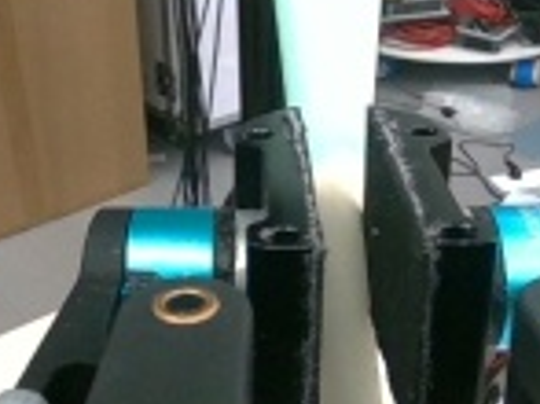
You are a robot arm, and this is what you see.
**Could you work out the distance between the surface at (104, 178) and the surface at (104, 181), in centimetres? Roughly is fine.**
1 cm

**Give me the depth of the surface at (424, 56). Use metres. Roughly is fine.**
2.73 m

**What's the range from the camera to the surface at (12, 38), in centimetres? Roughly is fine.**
180 cm

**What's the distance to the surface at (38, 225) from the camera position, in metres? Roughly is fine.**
2.04 m

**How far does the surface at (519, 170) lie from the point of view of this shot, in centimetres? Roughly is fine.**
222 cm

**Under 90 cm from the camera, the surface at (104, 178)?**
no

